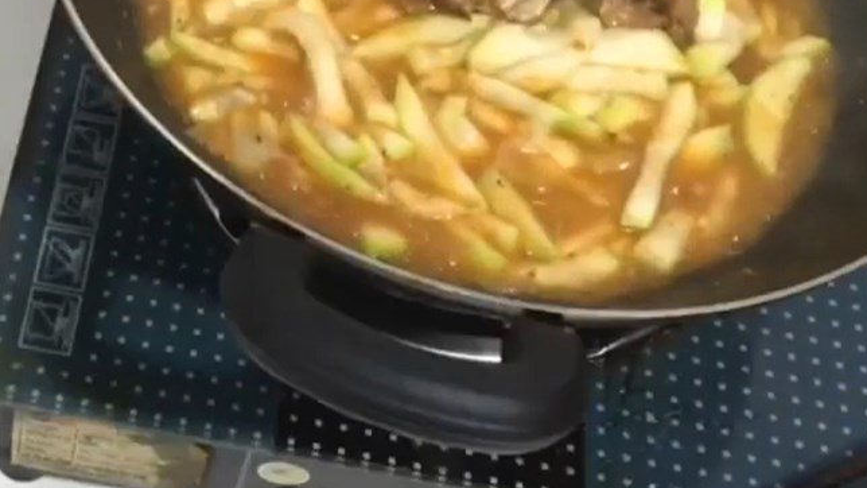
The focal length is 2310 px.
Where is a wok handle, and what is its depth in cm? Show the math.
Position in the image: (393, 367)
Edges: (221, 286), (579, 421)
Apparent span = sqrt((579 - 221)^2 + (421 - 286)^2) = 383 px
True span: about 11.4 cm
Depth = focal length * true span / apparent span = 2310 * 11.4 / 383 = 68.8 cm
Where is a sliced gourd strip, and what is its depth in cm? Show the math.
Position in the image: (660, 157)
Edges: (632, 227), (689, 82)
Apparent span = sqrt((689 - 632)^2 + (227 - 82)^2) = 156 px
True span: about 5.7 cm
Depth = focal length * true span / apparent span = 2310 * 5.7 / 156 = 84.4 cm
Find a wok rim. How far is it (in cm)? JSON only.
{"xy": [462, 291], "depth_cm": 70.0}
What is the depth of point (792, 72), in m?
0.88
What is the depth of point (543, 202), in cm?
82.8
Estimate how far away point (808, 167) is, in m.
0.86
